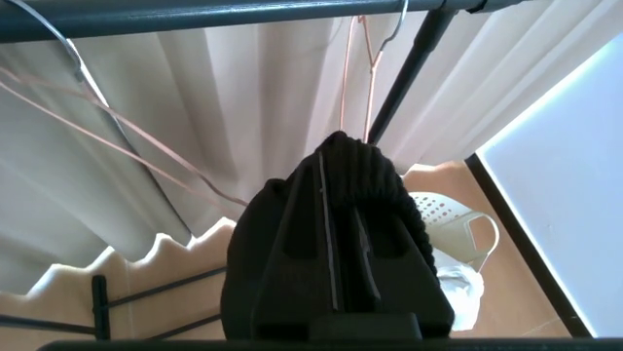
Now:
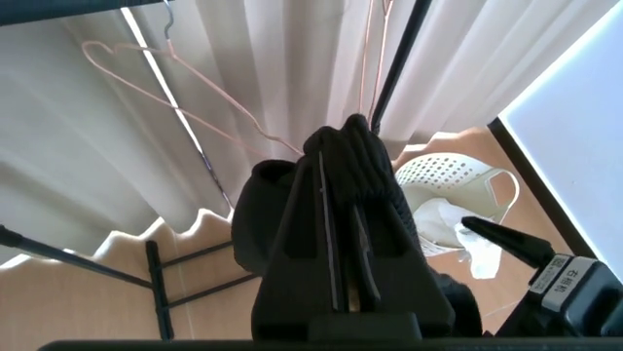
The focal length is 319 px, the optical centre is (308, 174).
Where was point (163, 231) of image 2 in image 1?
[113, 261]
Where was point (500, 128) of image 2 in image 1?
[478, 165]
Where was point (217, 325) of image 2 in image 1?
out of view
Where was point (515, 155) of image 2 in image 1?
[491, 193]
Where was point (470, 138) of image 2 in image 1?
[447, 173]
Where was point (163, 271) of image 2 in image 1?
[109, 311]
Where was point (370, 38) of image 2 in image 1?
[353, 73]
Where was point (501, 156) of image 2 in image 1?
[480, 196]
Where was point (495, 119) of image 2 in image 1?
[473, 155]
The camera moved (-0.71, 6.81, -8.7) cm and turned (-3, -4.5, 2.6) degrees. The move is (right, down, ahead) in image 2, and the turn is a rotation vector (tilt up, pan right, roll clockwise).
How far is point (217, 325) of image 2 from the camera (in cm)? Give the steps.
In image 1: out of view, so can't triangulate
Depth ≈ 125.7 cm
